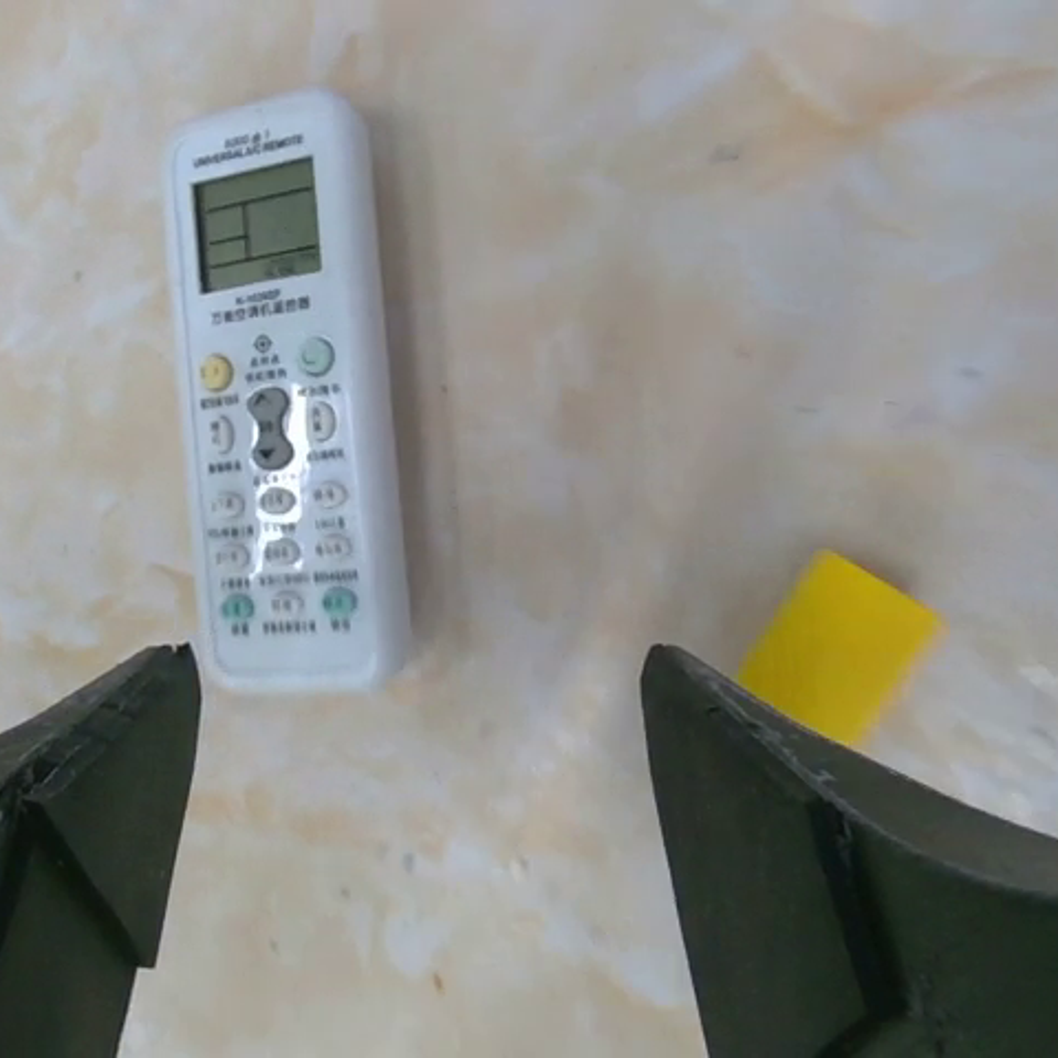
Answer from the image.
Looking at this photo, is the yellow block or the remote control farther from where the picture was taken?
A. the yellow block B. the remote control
B
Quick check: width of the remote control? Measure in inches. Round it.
2 inches.
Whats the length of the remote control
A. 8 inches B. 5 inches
B
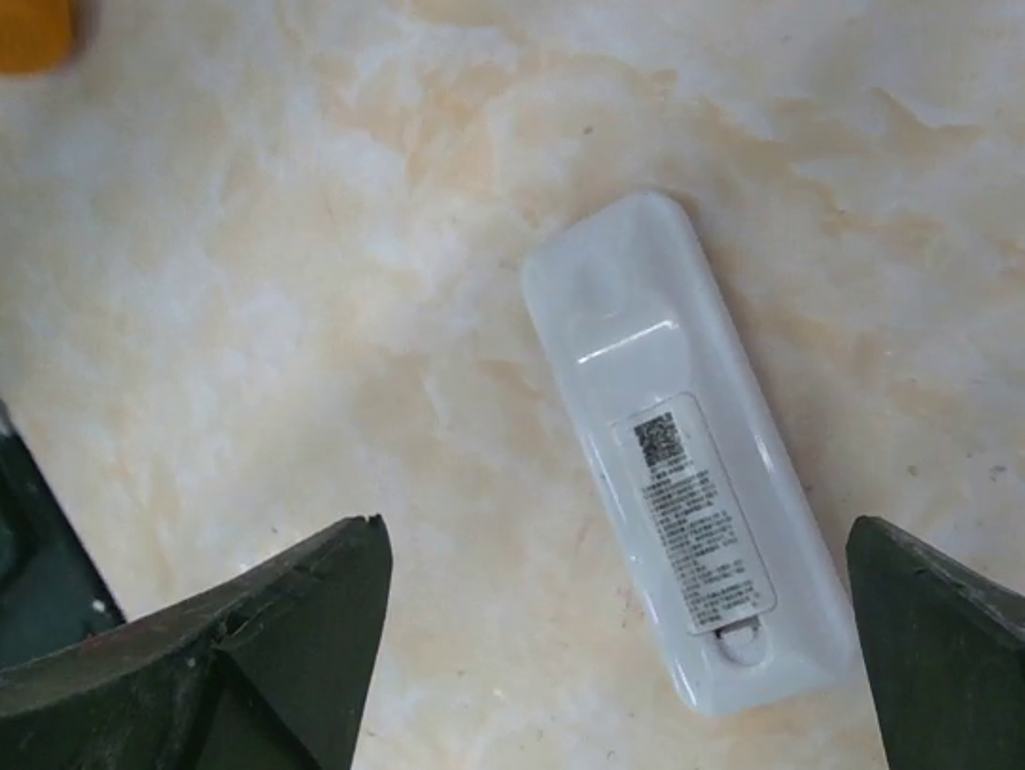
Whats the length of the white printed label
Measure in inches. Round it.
2 inches.
